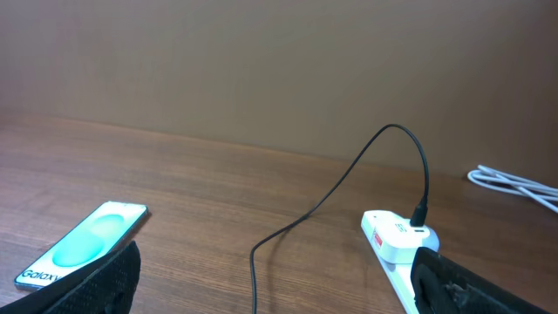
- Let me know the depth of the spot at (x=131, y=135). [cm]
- 64.7 cm
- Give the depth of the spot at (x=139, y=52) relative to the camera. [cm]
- 61.5 cm
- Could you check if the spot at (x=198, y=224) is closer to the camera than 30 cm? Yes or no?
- no
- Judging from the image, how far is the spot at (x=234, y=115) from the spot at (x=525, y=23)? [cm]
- 55.7 cm
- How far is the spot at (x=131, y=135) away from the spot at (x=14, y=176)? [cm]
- 22.7 cm
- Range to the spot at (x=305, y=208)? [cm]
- 44.7 cm
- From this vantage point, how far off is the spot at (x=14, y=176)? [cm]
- 45.6 cm
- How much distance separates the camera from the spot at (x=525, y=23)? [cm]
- 47.5 cm
